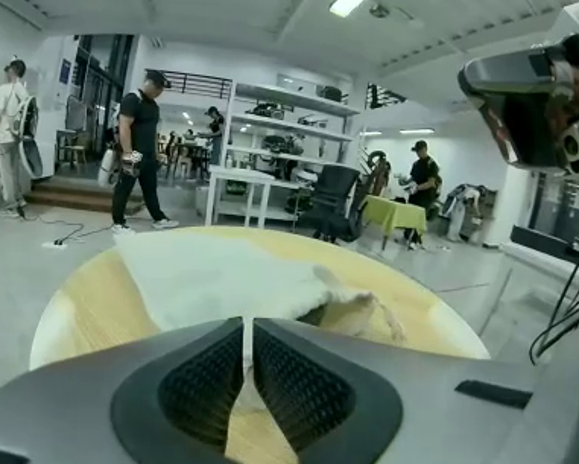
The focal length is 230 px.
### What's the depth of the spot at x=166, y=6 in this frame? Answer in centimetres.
204.6 centimetres

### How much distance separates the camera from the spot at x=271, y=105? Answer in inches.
113.2 inches

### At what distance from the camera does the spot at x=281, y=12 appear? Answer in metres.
2.359 metres

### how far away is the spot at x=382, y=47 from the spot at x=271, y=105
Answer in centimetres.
209.6 centimetres

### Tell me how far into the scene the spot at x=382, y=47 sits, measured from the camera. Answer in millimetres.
2929 millimetres

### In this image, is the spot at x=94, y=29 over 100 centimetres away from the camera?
yep

